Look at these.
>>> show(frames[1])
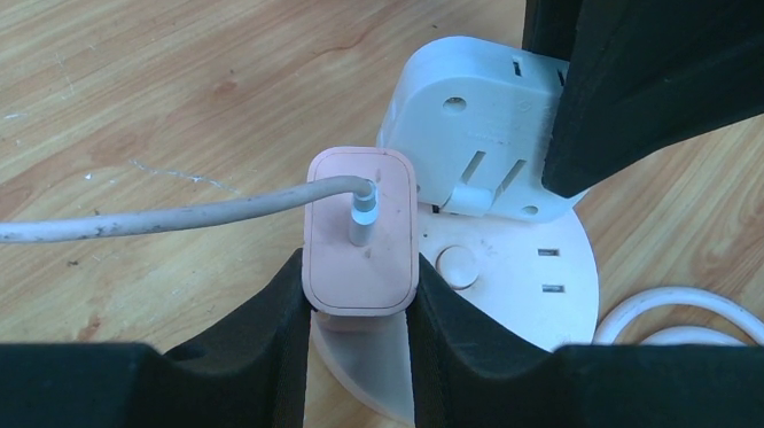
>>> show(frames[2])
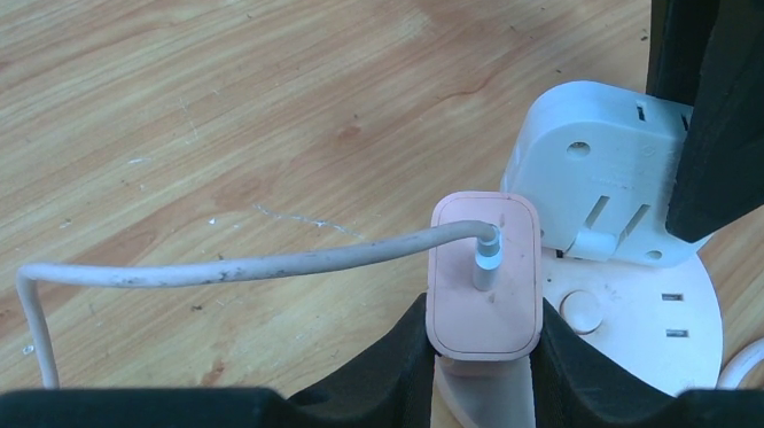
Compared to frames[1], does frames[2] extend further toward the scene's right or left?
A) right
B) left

B) left

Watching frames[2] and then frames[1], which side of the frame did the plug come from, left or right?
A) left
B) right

B) right

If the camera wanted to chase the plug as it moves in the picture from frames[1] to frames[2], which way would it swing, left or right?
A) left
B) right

B) right

